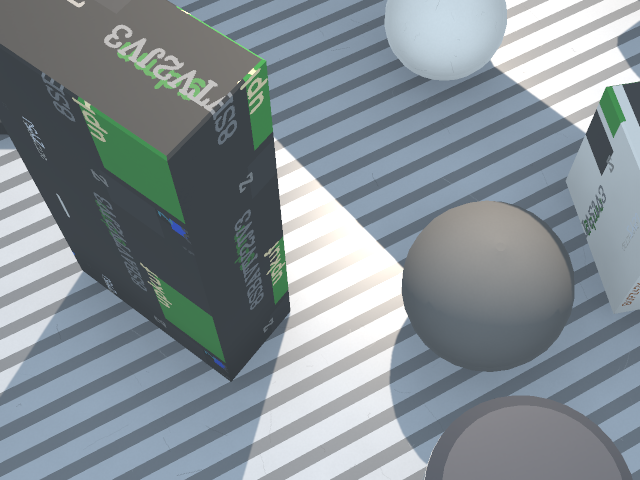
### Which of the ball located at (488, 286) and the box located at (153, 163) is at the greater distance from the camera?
The ball

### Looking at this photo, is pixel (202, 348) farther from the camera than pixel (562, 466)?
Yes

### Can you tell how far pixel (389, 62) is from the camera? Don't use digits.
Forty-six centimetres

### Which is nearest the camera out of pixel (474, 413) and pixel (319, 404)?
Pixel (474, 413)

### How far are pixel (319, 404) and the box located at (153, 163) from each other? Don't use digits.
Seventeen centimetres

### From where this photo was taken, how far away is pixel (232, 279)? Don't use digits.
Thirty-two centimetres

